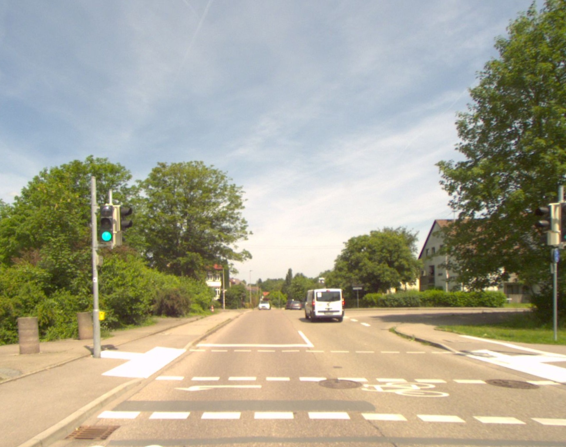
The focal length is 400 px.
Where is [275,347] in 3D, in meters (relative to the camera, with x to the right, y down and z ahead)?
(-0.28, 3.96, 12.25)

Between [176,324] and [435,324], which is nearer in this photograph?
[176,324]

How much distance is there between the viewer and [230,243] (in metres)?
44.0

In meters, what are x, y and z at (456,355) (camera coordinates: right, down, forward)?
(4.70, 3.65, 10.90)

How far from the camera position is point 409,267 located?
48.0m

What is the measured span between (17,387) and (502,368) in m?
9.98

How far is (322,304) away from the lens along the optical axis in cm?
2171

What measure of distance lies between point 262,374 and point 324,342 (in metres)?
5.84

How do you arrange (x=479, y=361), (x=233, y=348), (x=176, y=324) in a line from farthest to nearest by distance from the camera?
(x=176, y=324) > (x=233, y=348) > (x=479, y=361)

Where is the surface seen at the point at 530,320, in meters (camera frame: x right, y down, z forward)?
(11.10, 4.49, 18.66)

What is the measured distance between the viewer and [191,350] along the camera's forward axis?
11411mm

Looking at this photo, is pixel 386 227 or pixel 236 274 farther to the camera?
pixel 386 227

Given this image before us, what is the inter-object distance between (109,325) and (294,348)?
339 inches

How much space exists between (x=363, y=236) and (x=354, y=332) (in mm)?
34521

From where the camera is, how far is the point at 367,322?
2264 centimetres

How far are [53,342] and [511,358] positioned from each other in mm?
14431

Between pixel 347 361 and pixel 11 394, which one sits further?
pixel 347 361

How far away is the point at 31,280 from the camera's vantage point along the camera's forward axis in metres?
14.5

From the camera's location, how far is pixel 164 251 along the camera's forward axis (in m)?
43.4

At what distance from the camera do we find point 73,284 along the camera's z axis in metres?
15.3

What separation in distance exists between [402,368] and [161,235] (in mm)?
39444

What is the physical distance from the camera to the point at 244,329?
19.2m

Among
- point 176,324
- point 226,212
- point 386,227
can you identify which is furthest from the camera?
point 386,227
